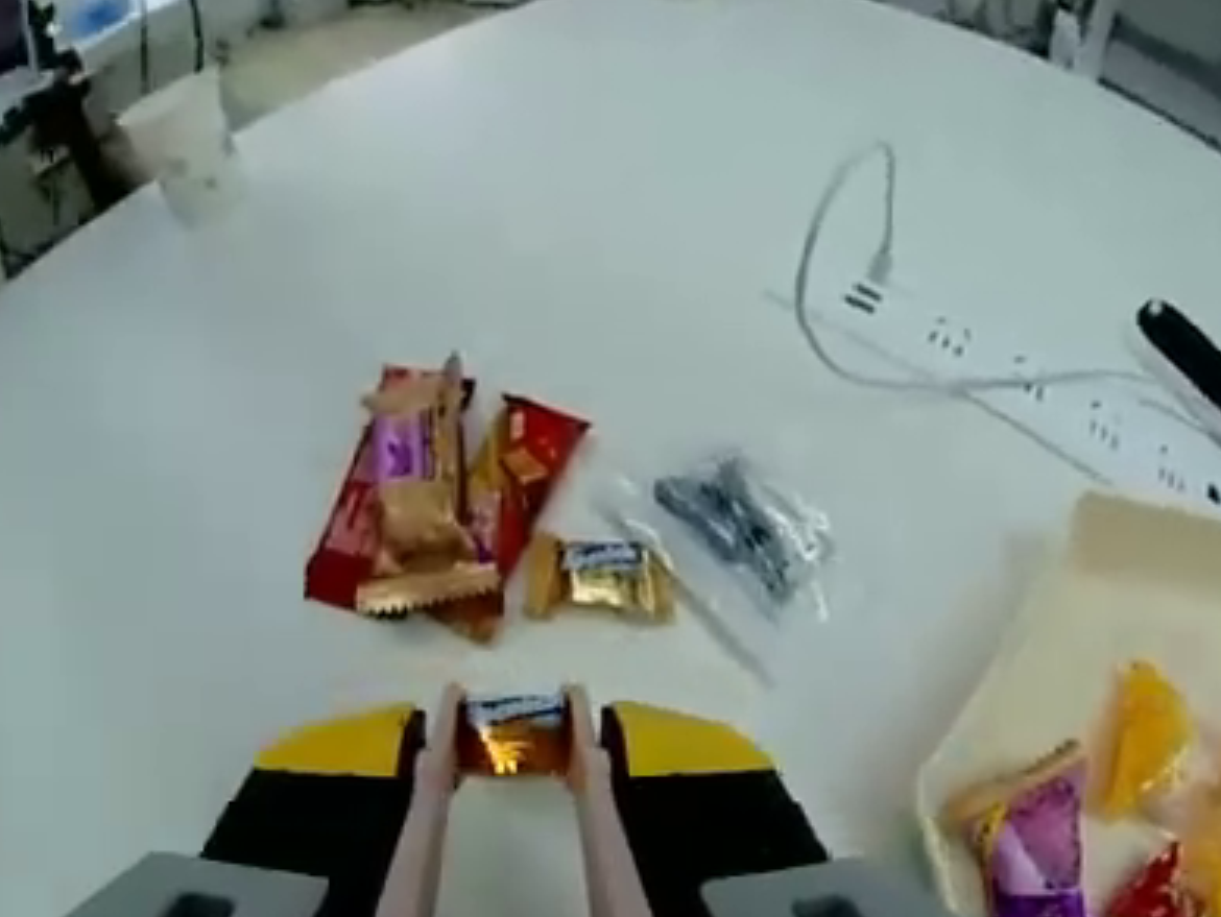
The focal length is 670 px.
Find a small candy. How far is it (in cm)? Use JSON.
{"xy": [612, 577], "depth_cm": 19.0}
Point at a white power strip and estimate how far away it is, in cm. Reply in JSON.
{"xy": [884, 327], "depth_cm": 25.1}
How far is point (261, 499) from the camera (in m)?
0.235
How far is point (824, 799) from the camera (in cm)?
14.0
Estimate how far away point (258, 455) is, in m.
0.251
